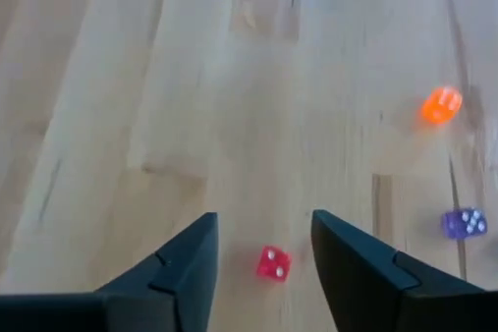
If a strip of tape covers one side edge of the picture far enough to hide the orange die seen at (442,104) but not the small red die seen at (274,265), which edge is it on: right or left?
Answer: right
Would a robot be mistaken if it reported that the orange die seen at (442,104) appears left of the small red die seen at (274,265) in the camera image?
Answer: yes
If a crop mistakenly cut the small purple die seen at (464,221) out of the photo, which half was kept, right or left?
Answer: left
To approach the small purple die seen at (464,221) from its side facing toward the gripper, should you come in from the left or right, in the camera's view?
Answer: left
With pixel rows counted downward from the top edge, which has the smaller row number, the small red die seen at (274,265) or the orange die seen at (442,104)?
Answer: the orange die
